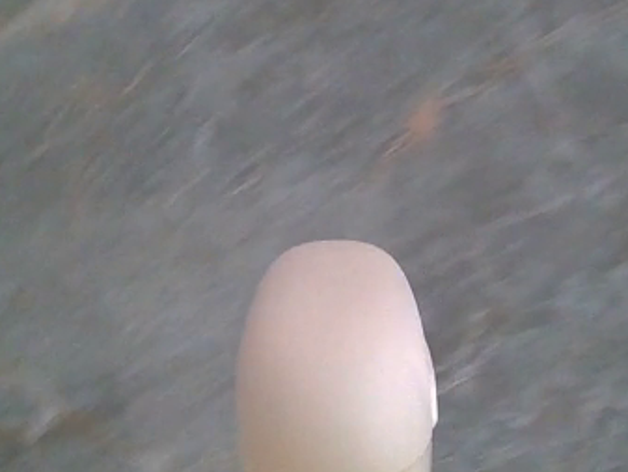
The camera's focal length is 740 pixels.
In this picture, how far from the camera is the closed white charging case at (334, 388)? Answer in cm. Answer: 6.8 cm.
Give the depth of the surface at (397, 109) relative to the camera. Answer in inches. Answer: 10.2 in.
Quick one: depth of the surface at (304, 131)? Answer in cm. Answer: 24.0 cm.
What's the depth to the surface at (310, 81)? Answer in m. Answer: 0.246 m.
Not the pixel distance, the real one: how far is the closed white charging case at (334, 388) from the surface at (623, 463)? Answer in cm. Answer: 23.7 cm.
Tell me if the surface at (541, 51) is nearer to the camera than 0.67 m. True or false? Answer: True.
